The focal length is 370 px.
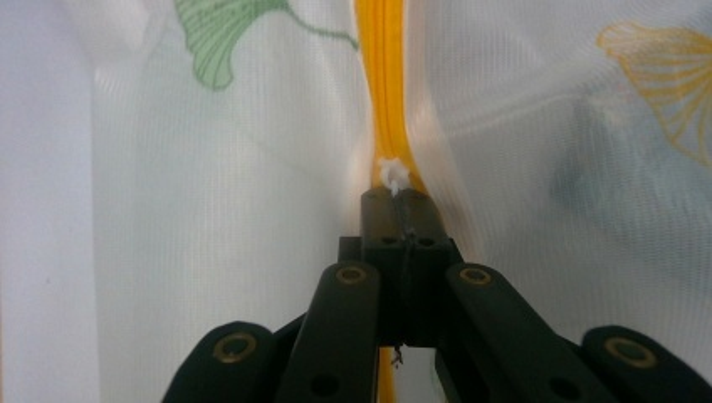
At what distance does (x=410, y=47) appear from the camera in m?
0.10

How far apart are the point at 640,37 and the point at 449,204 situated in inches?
2.57

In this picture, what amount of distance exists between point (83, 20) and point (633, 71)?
6.56 inches

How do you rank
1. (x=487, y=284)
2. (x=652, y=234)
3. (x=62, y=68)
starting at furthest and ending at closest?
(x=62, y=68)
(x=652, y=234)
(x=487, y=284)

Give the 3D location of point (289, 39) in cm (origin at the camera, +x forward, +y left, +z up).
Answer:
(9.8, 1.8, 4.3)

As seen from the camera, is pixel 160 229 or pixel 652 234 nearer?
pixel 652 234

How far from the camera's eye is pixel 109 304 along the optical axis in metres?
0.12

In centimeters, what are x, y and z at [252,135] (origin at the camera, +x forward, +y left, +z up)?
(9.8, 2.8, 1.8)

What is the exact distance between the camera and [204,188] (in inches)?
4.17

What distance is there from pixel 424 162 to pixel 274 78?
4.7 centimetres

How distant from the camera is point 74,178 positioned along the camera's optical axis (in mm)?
116

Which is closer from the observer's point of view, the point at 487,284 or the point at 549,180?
the point at 487,284

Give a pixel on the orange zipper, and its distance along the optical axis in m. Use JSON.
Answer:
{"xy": [385, 83], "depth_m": 0.100}

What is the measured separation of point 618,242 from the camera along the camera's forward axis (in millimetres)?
97

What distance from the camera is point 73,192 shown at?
115 millimetres

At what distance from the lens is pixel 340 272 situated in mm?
70

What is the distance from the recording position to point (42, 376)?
0.11 m

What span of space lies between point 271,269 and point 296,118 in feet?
0.14
